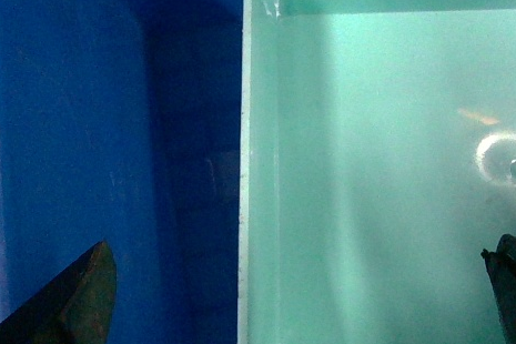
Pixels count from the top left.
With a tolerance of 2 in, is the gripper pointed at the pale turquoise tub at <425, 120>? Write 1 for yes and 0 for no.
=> 0
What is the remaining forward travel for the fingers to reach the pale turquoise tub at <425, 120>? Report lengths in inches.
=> Approx. 6.7 in.
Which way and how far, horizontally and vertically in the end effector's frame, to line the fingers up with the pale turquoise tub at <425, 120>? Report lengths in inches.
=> Right: 3.5 in, then down: 1.9 in.
